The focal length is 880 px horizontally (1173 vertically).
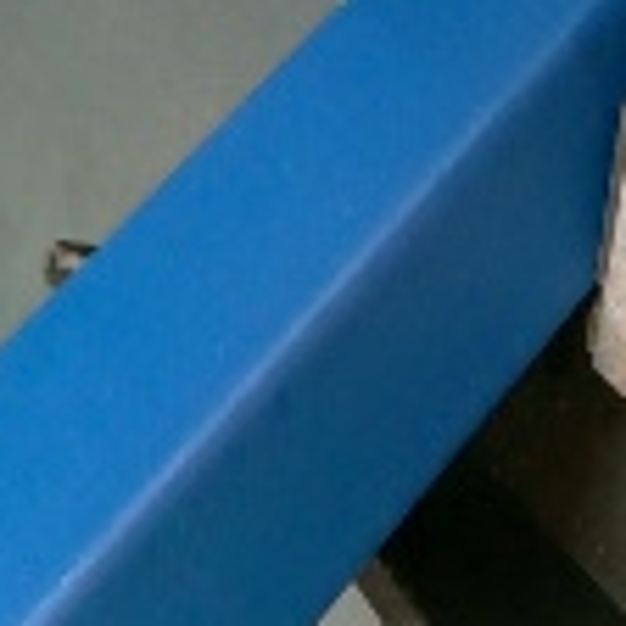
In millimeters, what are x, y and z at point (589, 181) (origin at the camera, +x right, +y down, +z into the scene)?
(41, -15, 127)

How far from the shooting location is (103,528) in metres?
0.105

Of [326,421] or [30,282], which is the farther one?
[30,282]

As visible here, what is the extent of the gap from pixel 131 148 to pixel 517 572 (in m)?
0.170

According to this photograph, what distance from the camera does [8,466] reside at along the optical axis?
0.112 m

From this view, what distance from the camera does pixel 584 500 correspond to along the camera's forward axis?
16.7 cm

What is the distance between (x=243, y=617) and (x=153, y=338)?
0.098ft

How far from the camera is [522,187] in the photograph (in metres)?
0.119

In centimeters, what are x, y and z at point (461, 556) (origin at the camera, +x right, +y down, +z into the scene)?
(2.6, 3.2, 15.0)

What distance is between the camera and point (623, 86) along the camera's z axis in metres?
0.124

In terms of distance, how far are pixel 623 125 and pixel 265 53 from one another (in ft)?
0.458

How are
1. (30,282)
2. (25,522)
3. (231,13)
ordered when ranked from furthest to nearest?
(30,282)
(231,13)
(25,522)

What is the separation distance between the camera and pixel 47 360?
0.118 meters

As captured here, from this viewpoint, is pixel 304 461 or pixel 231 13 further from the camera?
pixel 231 13

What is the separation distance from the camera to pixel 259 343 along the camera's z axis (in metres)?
0.110

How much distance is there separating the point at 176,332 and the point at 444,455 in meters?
0.041

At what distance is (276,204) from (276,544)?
3.4cm

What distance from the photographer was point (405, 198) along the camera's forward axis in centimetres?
11.2

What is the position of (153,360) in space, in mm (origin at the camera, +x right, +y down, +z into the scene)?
(-19, 5, 113)

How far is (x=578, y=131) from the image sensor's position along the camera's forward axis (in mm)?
122

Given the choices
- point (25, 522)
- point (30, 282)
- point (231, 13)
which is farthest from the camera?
point (30, 282)

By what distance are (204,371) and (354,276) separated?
2.0cm
